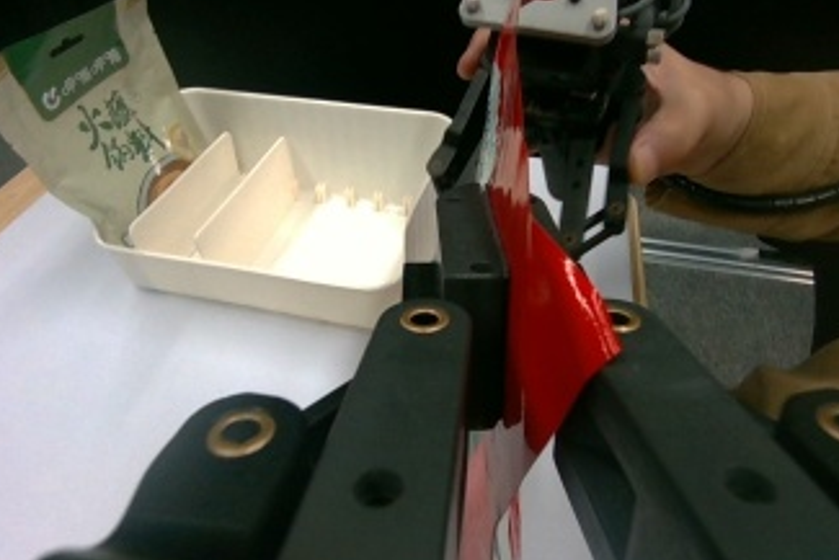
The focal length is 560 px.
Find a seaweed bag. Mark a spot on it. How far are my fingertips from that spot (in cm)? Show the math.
Where the fingertips would meet: at (473, 233), depth ≈ 10.8 cm
Seaweed bag: at (78, 96), depth ≈ 35.1 cm
Forward = object depth - fingertip depth = 35.1 - 10.8 = 24.3 cm
Right of the fingertips ≈ -23.9 cm
Down from the fingertips ≈ -9.7 cm
Distance = √(forward² + right² + down²) = √(24.3² + (-23.9)² + (-9.7)²) = 35.4 cm
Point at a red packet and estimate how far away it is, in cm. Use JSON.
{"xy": [561, 339], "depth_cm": 7.5}
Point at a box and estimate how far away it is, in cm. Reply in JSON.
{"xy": [282, 228], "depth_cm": 45.1}
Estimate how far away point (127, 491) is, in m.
0.301
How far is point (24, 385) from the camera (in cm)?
35.1
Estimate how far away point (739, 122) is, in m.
0.291
